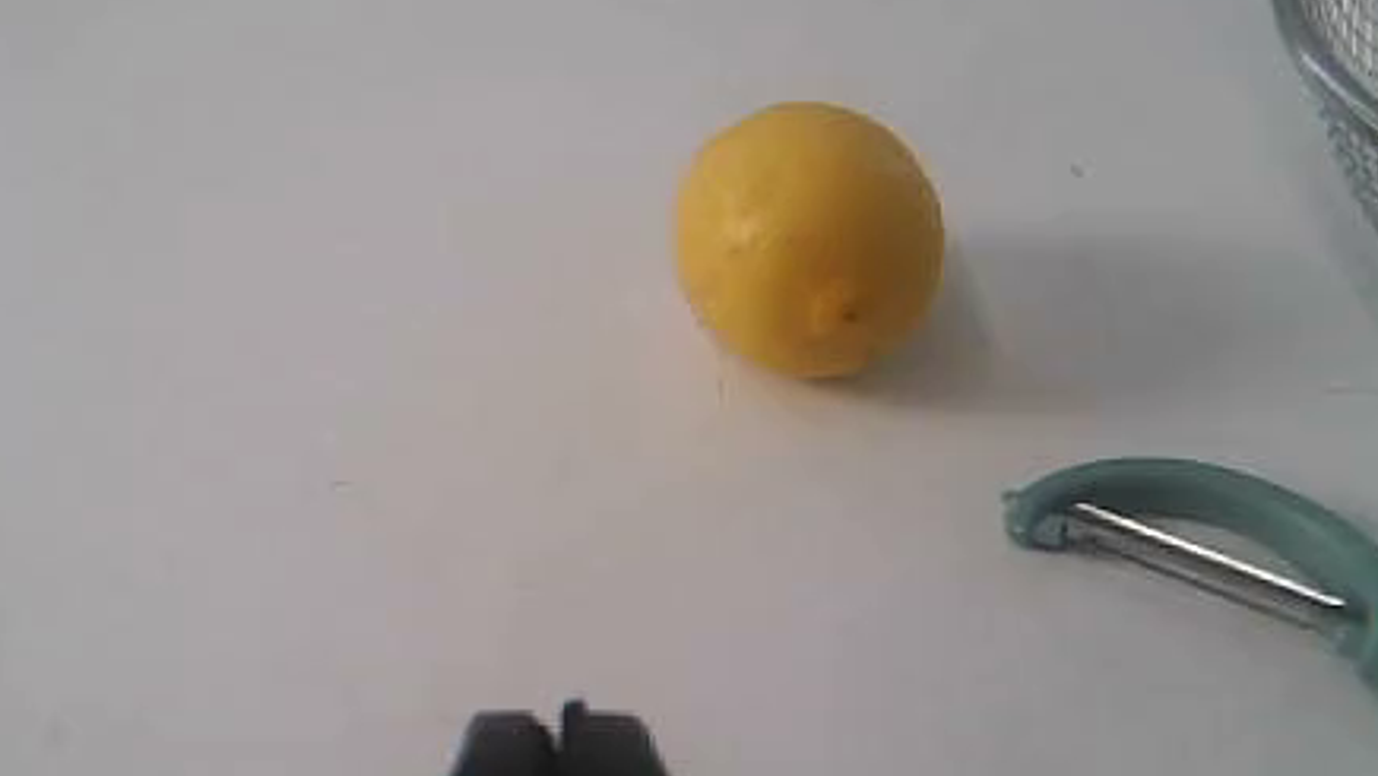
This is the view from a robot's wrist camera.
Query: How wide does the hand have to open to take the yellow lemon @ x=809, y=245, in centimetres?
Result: 5.2 centimetres
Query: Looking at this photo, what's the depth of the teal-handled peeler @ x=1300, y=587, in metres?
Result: 0.271 metres
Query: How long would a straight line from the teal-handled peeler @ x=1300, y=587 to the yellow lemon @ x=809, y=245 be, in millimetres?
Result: 103 millimetres
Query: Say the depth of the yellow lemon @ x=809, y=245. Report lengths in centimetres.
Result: 29.1 centimetres
